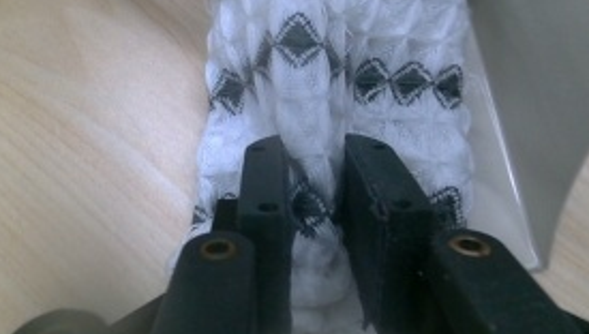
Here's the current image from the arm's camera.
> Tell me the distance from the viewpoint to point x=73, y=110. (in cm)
12.8 centimetres.
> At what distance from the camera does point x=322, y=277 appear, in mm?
90 millimetres.
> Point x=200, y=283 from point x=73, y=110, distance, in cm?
9.0 centimetres.
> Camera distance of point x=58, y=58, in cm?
13.5 centimetres.
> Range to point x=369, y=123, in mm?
109 millimetres.
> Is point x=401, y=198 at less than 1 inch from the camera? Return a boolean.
False
